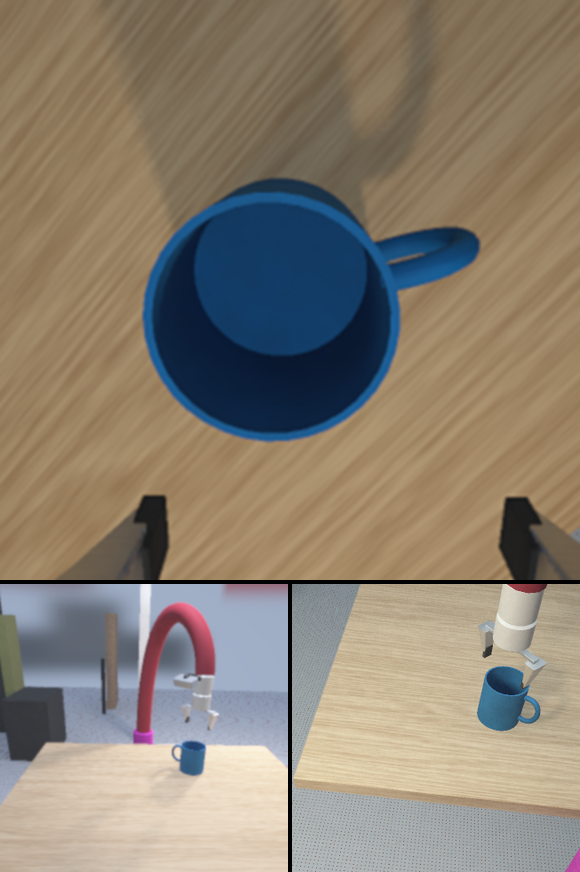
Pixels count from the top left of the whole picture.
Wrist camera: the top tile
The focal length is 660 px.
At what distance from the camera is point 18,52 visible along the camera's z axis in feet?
0.944

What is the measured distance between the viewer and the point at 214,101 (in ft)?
0.952

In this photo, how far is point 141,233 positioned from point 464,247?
0.148 m

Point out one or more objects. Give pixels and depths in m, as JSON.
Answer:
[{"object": "mug", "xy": [283, 308], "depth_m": 0.304}]

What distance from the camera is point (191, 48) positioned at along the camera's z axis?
0.286m

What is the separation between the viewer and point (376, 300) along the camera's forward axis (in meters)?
0.260

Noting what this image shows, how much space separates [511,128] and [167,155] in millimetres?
150

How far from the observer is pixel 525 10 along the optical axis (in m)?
0.280

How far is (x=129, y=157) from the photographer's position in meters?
0.296

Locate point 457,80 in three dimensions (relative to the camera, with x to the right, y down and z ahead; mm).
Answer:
(71, -88, 286)

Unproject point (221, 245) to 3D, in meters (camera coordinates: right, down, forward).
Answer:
(-0.031, -0.020, 0.299)

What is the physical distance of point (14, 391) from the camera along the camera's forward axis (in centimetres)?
32.0

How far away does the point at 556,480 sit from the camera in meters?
0.324

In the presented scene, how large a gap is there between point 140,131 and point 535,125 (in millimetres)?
171
